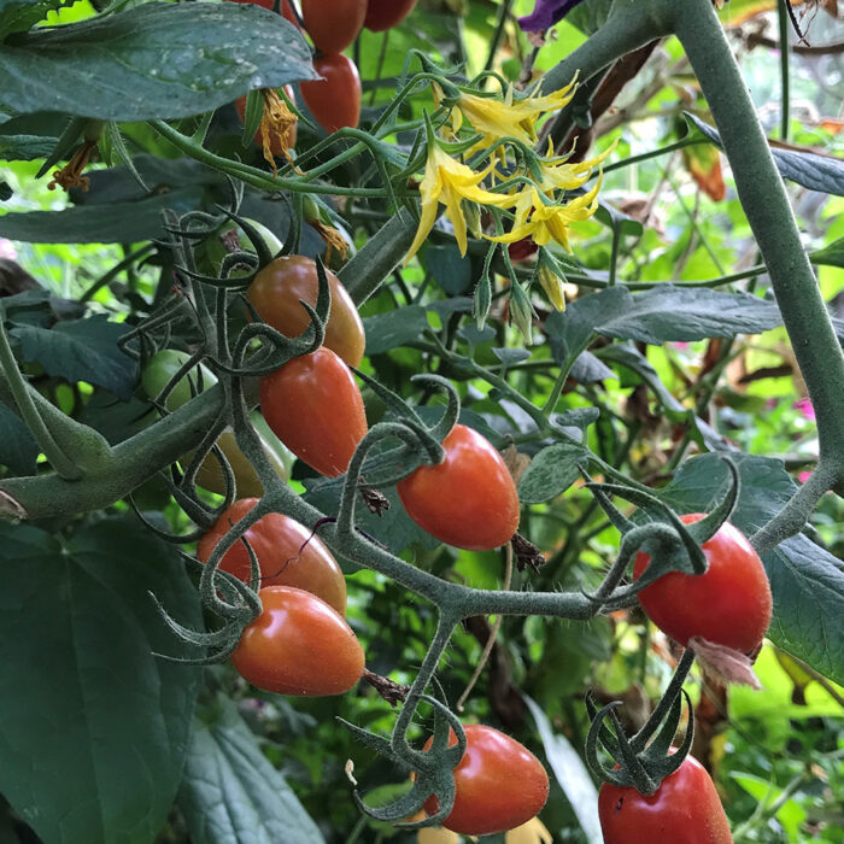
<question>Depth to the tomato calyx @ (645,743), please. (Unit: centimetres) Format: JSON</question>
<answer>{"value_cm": 28.9}</answer>
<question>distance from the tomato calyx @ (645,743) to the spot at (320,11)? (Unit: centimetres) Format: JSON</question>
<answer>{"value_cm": 22.4}</answer>
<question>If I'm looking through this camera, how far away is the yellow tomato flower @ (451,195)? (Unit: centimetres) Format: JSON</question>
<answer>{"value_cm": 29.0}</answer>
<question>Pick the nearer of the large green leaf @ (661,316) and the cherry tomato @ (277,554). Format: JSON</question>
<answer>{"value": "cherry tomato"}</answer>
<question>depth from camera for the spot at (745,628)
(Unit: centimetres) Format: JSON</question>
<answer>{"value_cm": 25.5}</answer>
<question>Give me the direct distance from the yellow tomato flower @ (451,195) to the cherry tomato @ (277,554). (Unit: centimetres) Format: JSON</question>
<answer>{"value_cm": 9.1}</answer>
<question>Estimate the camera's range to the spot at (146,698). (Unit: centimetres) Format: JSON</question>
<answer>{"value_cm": 35.4}</answer>
